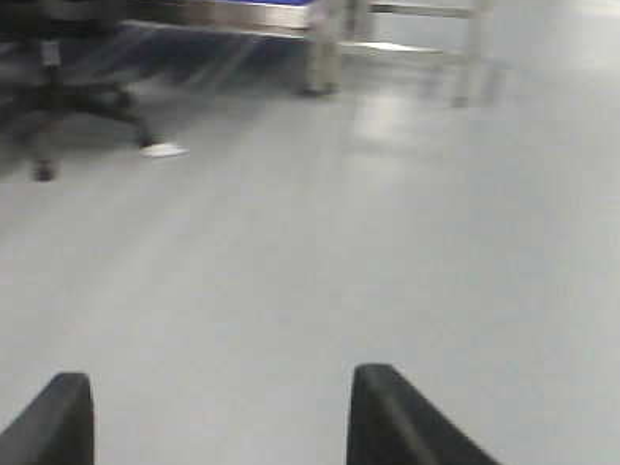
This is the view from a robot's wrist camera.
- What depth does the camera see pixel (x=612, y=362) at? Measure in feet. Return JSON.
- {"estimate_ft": 5.6}
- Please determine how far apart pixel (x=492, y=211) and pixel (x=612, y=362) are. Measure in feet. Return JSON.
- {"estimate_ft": 2.0}
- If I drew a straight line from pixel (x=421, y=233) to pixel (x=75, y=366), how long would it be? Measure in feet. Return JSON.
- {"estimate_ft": 3.2}
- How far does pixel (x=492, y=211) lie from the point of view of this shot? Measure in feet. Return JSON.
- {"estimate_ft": 7.2}
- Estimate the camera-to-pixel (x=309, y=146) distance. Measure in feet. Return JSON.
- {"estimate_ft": 8.4}
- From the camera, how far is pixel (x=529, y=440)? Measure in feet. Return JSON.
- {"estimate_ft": 4.9}
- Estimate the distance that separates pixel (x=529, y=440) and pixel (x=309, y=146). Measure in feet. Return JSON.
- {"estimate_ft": 4.3}
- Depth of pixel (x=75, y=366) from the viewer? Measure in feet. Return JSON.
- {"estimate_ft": 5.2}
